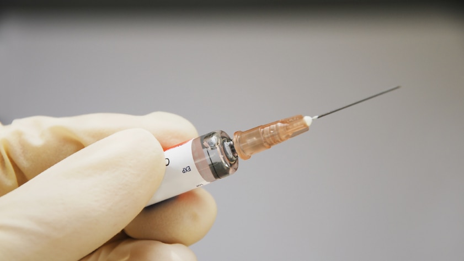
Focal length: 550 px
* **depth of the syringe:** 15.1 centimetres.
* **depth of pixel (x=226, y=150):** 15.2 centimetres.
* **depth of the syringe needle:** 14.6 centimetres.
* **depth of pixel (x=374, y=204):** 19.7 centimetres.
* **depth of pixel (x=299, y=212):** 19.8 centimetres.
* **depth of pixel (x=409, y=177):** 19.9 centimetres.
